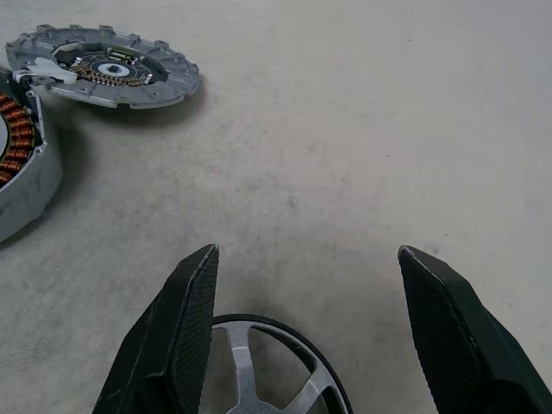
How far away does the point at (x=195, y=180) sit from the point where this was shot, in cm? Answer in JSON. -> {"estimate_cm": 15.5}
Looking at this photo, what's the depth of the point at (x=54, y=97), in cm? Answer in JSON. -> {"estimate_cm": 16.8}
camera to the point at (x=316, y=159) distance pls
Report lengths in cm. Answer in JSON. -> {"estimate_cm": 18.0}
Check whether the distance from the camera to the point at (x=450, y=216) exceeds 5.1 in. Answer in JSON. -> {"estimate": true}
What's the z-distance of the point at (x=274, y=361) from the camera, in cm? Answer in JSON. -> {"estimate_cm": 11.7}
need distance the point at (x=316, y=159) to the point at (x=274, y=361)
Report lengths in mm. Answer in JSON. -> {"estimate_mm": 103}
